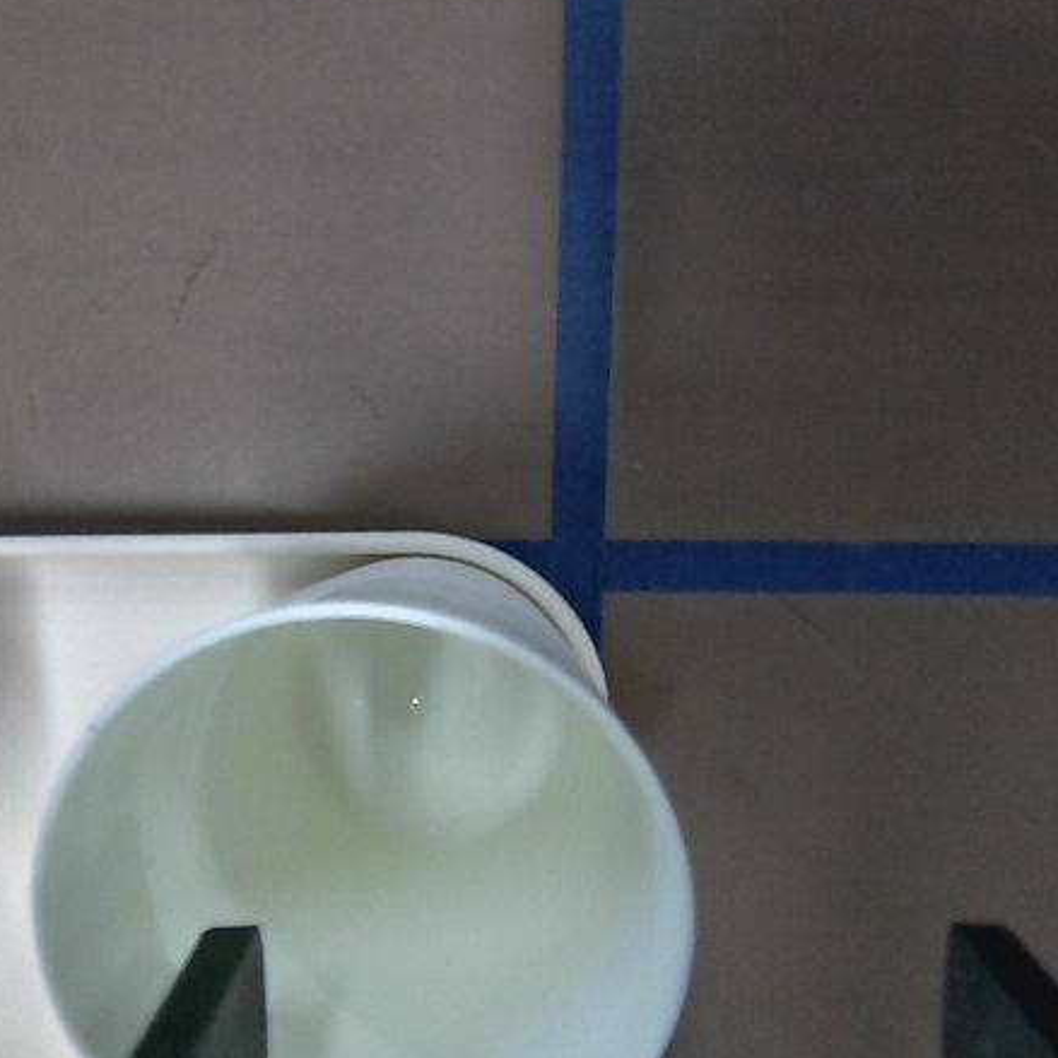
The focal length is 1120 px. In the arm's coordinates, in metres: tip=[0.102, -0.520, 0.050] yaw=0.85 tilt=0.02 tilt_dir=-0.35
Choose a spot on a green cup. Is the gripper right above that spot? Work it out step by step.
Green cup: pixel (357, 854)
Spot straight below the gripper: (615, 947)
Gap right in the picture ≈ -0.045 m
Gap up in the picture ≈ -0.008 m (measured in the arm's xy plane; from this camera angle, the point appears above the landing spot)
Picture right, in the arm's axes = (cos(yaw), sin(yaw)) = (cos(0.85), sin(0.85)) = (0.660, 0.751)
Picture up, in the arm's axes = (-sin(yaw), cos(yaw)) = (-0.751, 0.660)
Move = gap right × picture right + gap up × picture up = -0.045 × (0.660, 0.751) + (-0.008) × (-0.751, 0.660) = (-0.024, -0.039) m
Goal = tip + move = (0.102, -0.520) + (-0.024, -0.039) = (0.078, -0.559) m
Length of the move = √((-0.024)² + (-0.039)²) = 0.046 m
Lined up (within 0.02 m)? 0.046 ≥ 0.02, so no
